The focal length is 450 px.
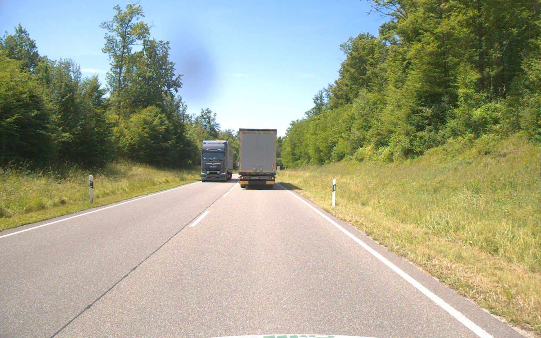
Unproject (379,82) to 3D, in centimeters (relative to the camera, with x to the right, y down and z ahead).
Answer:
(1220, -936, 5310)

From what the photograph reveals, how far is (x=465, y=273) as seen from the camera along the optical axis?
6594mm

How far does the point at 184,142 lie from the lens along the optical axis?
73.9m

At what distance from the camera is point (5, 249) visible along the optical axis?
8373 millimetres

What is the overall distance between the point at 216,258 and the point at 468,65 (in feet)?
103

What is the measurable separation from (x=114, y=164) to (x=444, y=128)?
26.1 meters

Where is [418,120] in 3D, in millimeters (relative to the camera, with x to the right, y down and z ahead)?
(9779, -2959, 30959)

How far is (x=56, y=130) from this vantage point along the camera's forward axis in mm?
29768

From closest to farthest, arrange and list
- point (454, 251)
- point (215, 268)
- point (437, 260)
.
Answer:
1. point (215, 268)
2. point (437, 260)
3. point (454, 251)

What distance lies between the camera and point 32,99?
974 inches

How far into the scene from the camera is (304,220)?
44.2 feet

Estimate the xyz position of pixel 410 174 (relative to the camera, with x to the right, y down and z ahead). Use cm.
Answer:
(713, 41, 2398)

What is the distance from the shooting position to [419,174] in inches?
894

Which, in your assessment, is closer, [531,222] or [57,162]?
[531,222]

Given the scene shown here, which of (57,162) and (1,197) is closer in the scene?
(1,197)

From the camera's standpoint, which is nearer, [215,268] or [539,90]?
[215,268]

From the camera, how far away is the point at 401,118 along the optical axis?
32553 millimetres

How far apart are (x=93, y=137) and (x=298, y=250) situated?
31.3 metres

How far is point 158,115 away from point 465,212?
5995 centimetres

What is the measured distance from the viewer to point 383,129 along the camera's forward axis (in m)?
36.9

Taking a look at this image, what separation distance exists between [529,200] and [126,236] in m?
9.75

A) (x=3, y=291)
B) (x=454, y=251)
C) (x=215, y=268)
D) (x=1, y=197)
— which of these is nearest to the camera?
(x=3, y=291)

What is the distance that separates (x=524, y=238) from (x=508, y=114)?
17.2m
